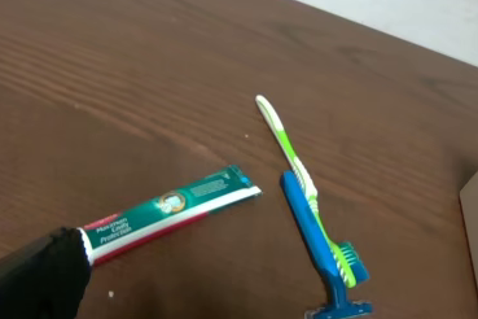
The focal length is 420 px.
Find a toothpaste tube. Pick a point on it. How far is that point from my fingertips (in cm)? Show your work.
Where the fingertips would meet: at (273, 247), depth: about 9.5 cm
Toothpaste tube: at (136, 226), depth: about 23.9 cm
Ahead = object depth - fingertip depth = 23.9 - 9.5 = 14.4 cm
Right of the fingertips: about -7.9 cm
Down from the fingertips: about 3.9 cm
Distance = sqrt(ahead^2 + right^2 + down^2) = sqrt(14.4^2 + (-7.9)^2 + 3.9^2) = 16.9 cm
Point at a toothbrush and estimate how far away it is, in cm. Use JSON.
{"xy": [349, 265], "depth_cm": 27.2}
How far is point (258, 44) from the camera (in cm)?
47.6
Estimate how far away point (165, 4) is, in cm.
48.3
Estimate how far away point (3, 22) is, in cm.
37.2
